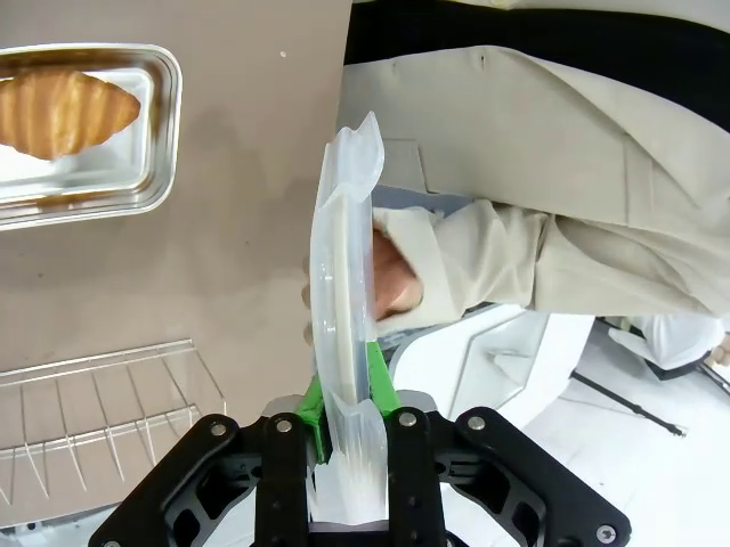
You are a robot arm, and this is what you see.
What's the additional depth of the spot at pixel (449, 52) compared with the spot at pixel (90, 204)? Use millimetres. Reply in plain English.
Around 63 millimetres deeper.

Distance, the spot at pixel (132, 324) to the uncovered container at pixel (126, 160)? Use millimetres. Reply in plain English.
I'd say 155 millimetres.

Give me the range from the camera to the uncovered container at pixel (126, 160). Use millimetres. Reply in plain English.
The depth is 302 millimetres.

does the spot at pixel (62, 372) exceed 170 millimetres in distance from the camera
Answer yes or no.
yes

